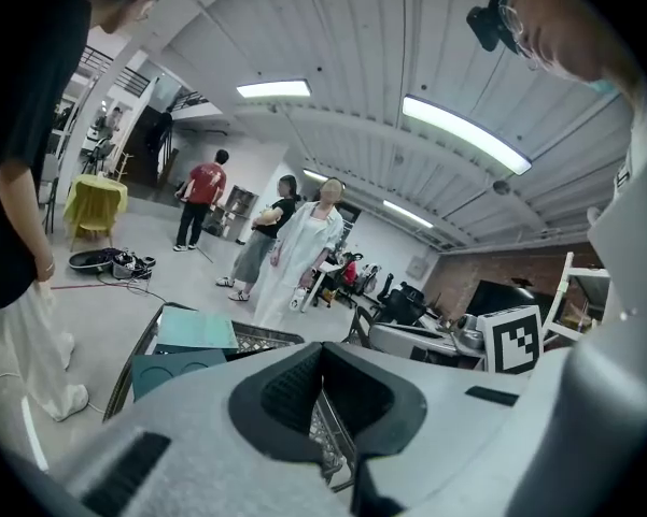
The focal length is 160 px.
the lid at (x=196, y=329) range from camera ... 1.4 feet
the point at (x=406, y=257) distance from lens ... 14.9 feet
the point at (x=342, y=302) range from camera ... 11.9 feet
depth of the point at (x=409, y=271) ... 14.8 feet
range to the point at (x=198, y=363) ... 1.0 feet
